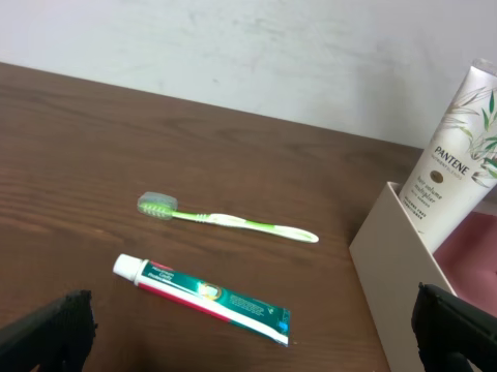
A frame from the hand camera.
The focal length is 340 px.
How far the fingers are from the slim green-and-white toothbrush in cm?
25.4 centimeters

